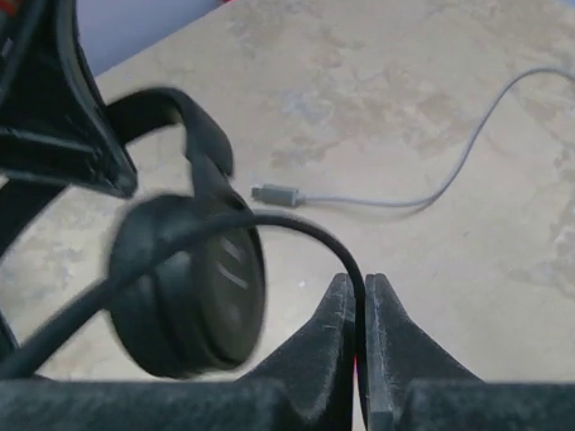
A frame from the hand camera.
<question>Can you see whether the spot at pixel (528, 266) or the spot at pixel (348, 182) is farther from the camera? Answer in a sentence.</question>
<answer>Between the spot at pixel (528, 266) and the spot at pixel (348, 182), the more distant from the lens is the spot at pixel (348, 182).</answer>
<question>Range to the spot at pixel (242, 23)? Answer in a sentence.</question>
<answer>The depth of the spot at pixel (242, 23) is 28.8 in.</answer>
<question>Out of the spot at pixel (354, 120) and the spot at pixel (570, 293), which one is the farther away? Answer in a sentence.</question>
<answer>In terms of distance to the camera, between the spot at pixel (354, 120) and the spot at pixel (570, 293) the larger belongs to the spot at pixel (354, 120).</answer>
